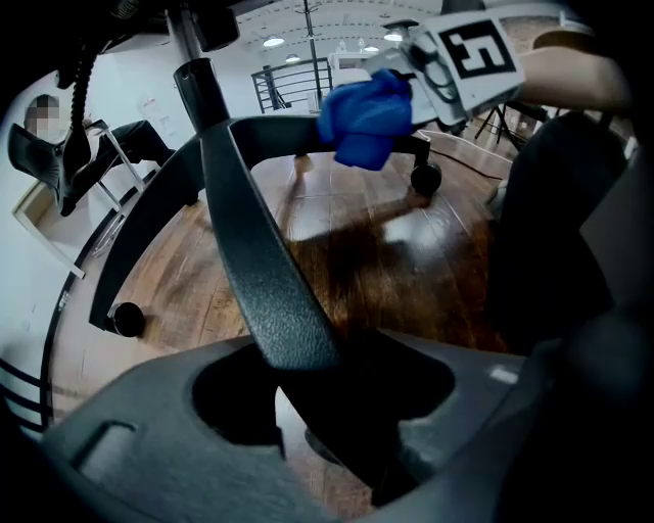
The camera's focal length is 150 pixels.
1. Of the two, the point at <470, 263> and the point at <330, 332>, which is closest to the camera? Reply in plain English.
The point at <330, 332> is closest.
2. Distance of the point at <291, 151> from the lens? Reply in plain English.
That's 181 mm.
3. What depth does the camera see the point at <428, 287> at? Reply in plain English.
168 mm.
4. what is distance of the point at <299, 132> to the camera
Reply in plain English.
About 163 mm.
